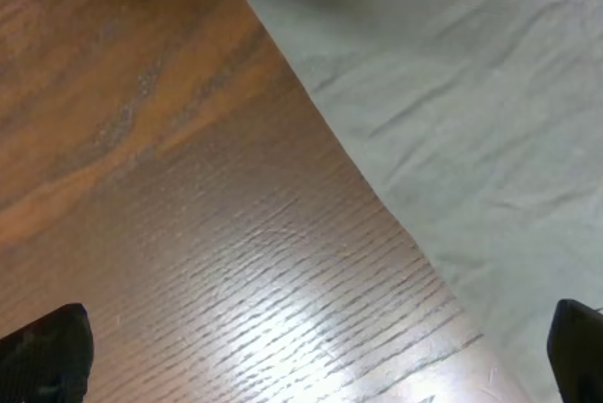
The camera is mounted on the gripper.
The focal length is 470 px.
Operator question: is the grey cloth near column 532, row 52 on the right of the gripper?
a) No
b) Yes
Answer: b
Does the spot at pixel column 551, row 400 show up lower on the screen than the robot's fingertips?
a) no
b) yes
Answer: b
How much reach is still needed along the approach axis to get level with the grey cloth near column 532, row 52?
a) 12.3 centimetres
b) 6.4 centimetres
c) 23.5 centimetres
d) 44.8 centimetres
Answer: a
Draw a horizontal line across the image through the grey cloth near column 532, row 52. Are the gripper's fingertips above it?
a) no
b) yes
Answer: a
